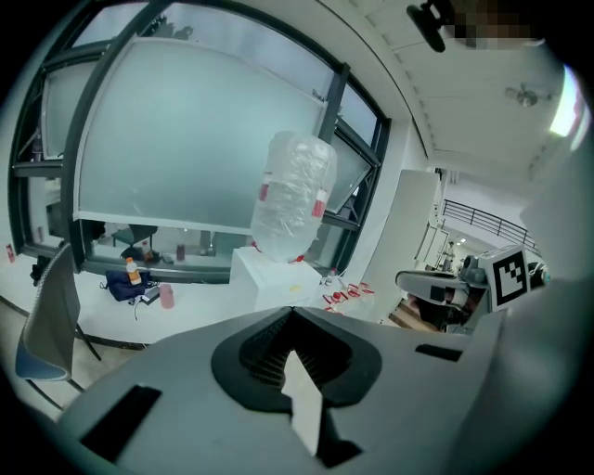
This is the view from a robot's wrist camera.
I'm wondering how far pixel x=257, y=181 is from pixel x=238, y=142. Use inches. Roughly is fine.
11in
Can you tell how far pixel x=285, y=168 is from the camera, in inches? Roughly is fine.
16in
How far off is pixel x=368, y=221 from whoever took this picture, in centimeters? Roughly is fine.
154cm
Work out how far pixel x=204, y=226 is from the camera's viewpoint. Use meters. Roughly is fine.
0.83m
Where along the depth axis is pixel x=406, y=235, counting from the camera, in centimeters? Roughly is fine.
119cm
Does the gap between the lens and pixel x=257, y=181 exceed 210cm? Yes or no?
No
